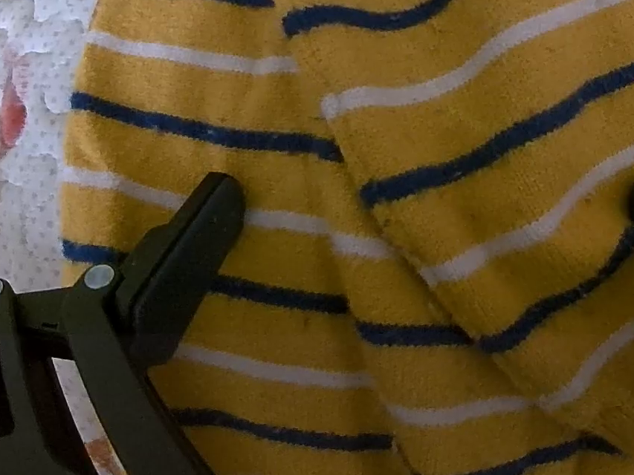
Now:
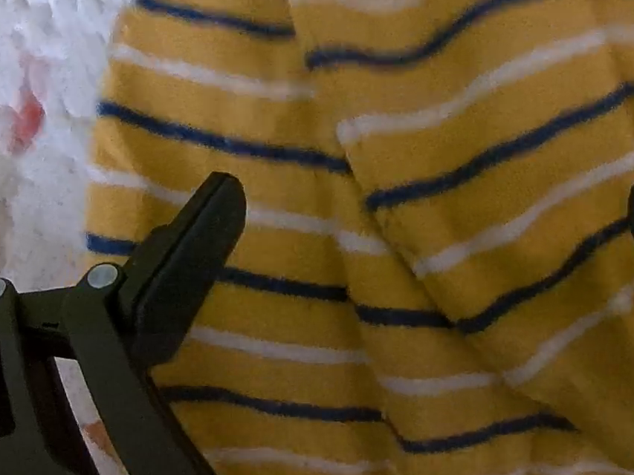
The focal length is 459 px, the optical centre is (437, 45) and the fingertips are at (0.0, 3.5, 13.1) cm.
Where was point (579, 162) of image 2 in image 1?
[616, 139]
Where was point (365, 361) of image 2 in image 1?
[370, 385]
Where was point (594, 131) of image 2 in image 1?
out of view
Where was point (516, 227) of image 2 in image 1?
[544, 221]
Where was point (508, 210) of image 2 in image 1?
[534, 201]
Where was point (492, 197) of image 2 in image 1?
[514, 186]
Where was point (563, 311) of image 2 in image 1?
[605, 321]
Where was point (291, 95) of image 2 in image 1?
[274, 70]
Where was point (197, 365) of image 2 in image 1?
[193, 386]
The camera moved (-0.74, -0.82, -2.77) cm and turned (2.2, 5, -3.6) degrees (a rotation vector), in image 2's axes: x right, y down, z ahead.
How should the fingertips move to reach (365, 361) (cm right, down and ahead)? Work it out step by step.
Same point in image 1: (370, 385)
Lens distortion: noticeable, but triangulation still works here
Corrected for the turn = (370, 385) rotated by (-2.2, -5, 3.6) degrees = (303, 414)
Shift in x = 303 - 365 = -62 px
Pixels from centre = 303 - 437 = -134 px
Depth = (focal length · move right - pixels from centre · move ahead) / shift = (459 · (-0.74) - (-134) · (-2.77)) / (-62) = (-339.66 - 371.18) / (-62) = -710.84 / (-62) = 11.5 cm
Right of the camera ≈ -2.2 cm
Down from the camera ≈ 9.7 cm
From the fingertips = (right, down, depth) - fingertips = (-2.2, 9.7, 11.5) - (0.0, 3.5, 13.1) = (-2.2, 6.2, -1.6) cm
Would the fingertips close on that exact spot? no
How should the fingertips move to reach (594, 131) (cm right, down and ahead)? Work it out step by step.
Same point in image 1: out of view, so can't triangulate
Depth by eye ≈ 13.0 cm
Right of the camera ≈ 4.7 cm
Down from the camera ≈ 2.6 cm
From the fingertips = (right, down, depth) - fingertips = (4.7, 2.6, 13.0) - (0.0, 3.5, 13.1) = (4.7, -0.9, -0.1) cm
Would the fingertips close on that exact spot? maybe
